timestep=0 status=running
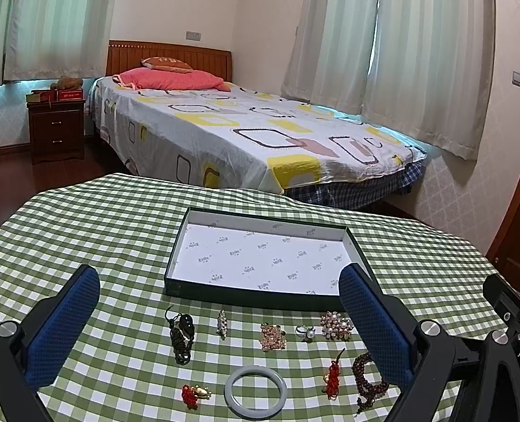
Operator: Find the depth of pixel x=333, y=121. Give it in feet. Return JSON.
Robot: {"answer_ft": 5.8}
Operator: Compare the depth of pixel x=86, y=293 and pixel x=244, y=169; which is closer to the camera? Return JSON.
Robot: {"answer": "pixel x=86, y=293"}
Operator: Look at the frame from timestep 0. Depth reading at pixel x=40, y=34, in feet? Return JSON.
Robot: {"answer_ft": 4.7}
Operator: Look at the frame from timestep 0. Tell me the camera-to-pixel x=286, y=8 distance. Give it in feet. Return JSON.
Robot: {"answer_ft": 7.3}
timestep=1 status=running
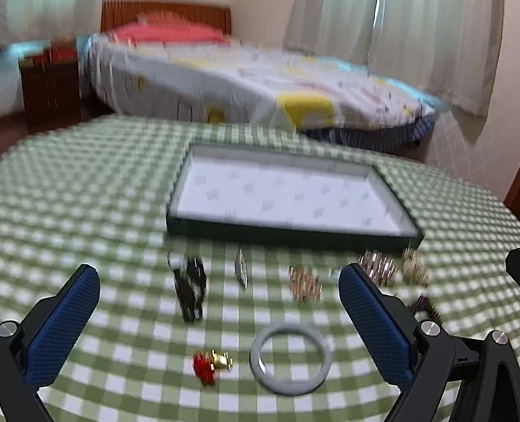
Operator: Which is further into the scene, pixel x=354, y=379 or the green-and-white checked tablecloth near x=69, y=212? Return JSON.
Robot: {"answer": "green-and-white checked tablecloth near x=69, y=212"}
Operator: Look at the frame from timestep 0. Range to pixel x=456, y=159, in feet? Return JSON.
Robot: {"answer_ft": 5.1}
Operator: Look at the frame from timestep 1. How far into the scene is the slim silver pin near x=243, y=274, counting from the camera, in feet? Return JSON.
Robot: {"answer_ft": 1.0}
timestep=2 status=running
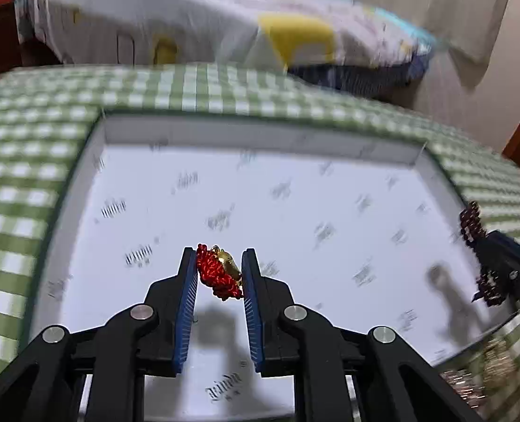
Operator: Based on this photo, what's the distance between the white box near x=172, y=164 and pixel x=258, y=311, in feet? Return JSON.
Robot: {"answer_ft": 0.6}
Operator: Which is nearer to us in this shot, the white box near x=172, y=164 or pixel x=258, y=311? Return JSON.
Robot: {"answer": "pixel x=258, y=311"}
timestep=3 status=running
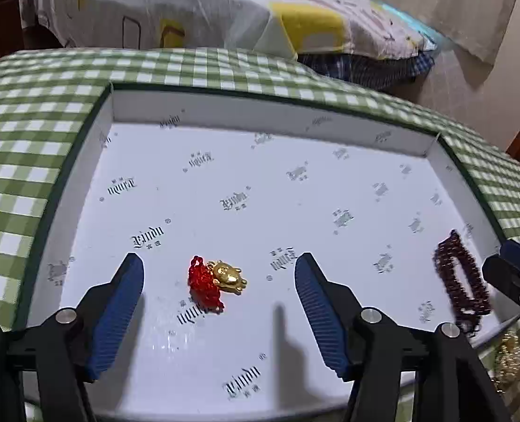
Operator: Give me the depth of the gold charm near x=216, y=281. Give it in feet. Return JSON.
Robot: {"answer_ft": 0.5}
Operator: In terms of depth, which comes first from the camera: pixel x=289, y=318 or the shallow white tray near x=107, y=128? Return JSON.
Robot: {"answer": "pixel x=289, y=318"}
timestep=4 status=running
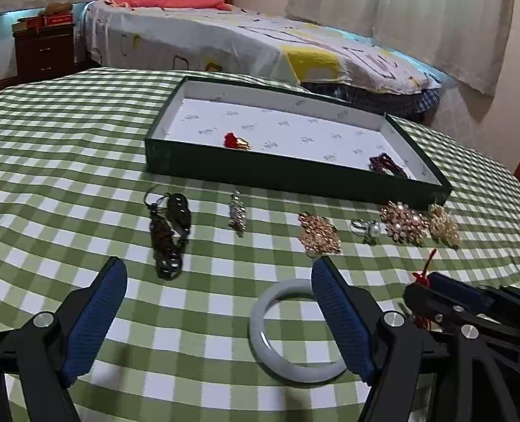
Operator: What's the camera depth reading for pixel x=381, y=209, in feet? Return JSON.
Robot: {"answer_ft": 0.9}
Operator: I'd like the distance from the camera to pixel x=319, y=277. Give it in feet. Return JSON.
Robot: {"answer_ft": 0.4}
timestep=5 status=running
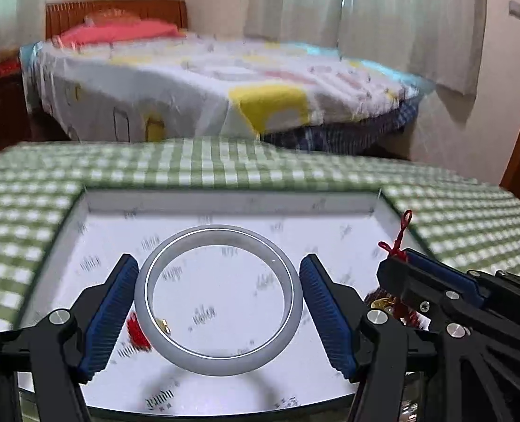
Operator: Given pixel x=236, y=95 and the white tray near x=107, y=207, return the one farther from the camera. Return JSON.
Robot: {"answer": "pixel x=236, y=95"}
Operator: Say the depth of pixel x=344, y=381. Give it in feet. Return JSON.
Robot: {"answer_ft": 0.6}
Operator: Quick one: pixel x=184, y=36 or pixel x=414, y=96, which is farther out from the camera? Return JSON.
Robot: {"answer": "pixel x=184, y=36"}
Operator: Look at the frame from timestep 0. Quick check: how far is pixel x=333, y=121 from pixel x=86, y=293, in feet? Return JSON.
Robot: {"answer_ft": 6.1}
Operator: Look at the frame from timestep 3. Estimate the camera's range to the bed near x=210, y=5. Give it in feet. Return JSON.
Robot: {"answer_ft": 1.3}
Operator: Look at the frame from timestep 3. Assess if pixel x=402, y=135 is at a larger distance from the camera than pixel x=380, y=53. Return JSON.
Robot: {"answer": false}
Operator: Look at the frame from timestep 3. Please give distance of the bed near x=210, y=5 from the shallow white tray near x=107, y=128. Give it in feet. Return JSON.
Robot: {"answer_ft": 1.2}
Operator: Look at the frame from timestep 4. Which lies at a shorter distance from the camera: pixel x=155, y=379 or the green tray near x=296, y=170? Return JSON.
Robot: {"answer": "pixel x=155, y=379"}
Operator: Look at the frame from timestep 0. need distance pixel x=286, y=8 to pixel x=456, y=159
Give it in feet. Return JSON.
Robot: {"answer_ft": 6.5}
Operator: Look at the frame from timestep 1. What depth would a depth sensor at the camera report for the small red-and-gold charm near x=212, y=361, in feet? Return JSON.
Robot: {"answer_ft": 0.7}
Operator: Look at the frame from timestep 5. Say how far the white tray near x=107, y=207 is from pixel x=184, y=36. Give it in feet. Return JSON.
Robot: {"answer_ft": 7.2}
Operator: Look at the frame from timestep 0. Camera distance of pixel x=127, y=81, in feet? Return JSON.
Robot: {"answer_ft": 6.2}
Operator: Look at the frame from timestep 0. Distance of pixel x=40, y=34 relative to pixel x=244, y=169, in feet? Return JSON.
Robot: {"answer_ft": 6.9}
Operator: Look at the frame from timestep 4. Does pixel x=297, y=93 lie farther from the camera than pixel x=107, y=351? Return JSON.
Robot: {"answer": true}
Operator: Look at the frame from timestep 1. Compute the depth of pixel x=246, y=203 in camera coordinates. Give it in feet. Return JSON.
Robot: {"answer_ft": 1.3}
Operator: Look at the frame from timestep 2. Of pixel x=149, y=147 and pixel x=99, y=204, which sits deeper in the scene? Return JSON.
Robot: {"answer": "pixel x=149, y=147"}
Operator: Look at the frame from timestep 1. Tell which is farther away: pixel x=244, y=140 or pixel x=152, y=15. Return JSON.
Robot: {"answer": "pixel x=152, y=15"}
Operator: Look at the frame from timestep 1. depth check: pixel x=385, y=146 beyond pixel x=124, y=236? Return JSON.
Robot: {"answer": true}
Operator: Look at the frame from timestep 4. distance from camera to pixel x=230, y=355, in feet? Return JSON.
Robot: {"answer_ft": 0.5}
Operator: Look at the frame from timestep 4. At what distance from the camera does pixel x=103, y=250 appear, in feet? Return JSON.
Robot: {"answer_ft": 0.6}
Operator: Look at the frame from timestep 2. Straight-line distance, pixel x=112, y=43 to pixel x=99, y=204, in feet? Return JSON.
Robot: {"answer_ft": 2.2}
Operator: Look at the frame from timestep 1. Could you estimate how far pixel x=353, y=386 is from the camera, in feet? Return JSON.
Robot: {"answer_ft": 0.7}
